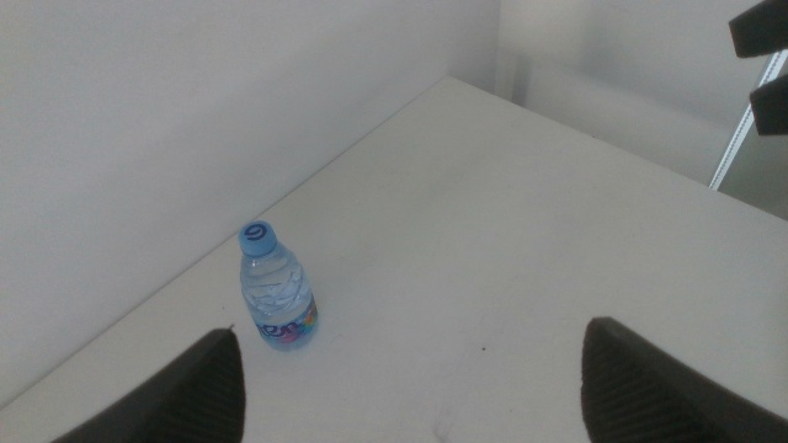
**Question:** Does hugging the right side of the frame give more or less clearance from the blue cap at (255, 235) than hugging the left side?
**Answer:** More.

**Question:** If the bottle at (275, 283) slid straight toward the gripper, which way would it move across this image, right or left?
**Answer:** Right.

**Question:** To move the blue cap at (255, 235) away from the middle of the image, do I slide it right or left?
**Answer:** Left.

